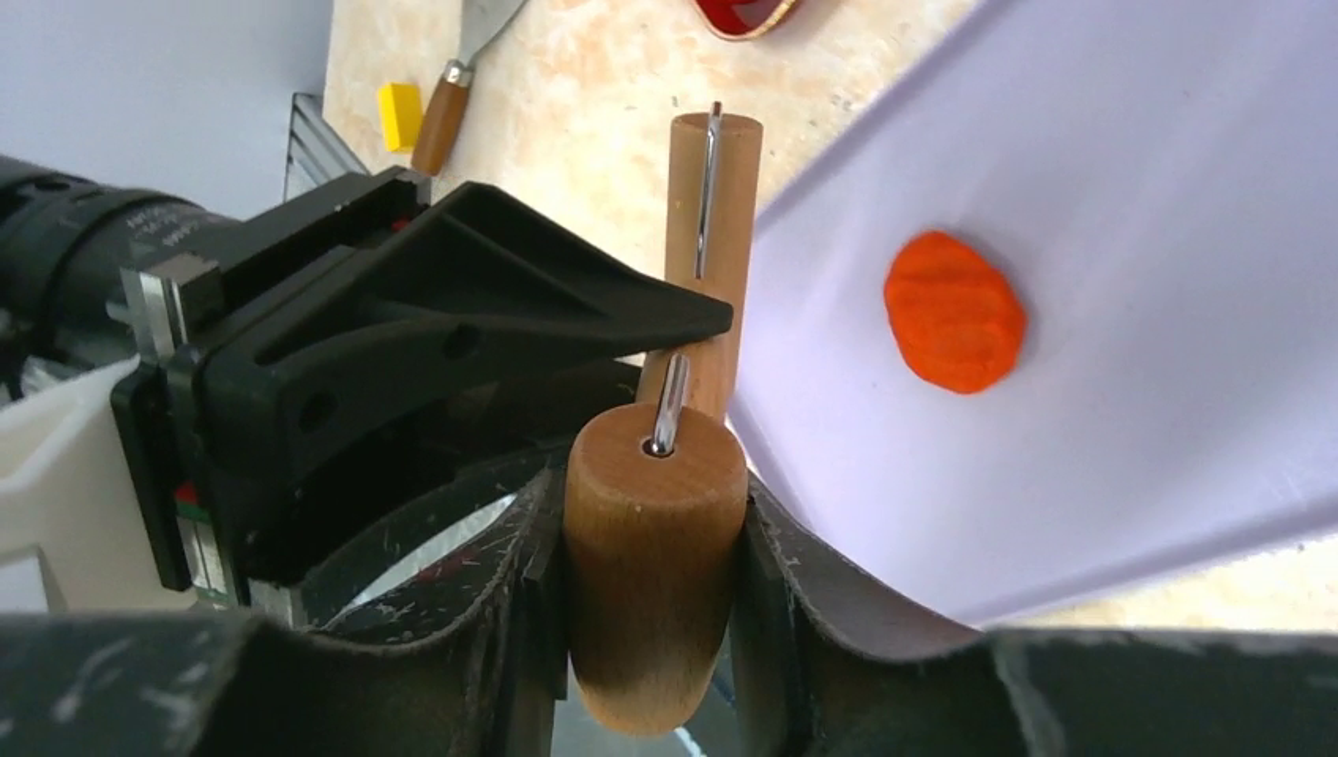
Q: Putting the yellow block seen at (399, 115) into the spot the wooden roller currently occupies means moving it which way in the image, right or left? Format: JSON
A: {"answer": "right"}
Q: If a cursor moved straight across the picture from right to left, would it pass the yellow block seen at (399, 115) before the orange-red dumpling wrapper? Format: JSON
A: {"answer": "no"}
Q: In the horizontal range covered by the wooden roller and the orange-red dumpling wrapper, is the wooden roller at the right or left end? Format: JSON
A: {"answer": "left"}
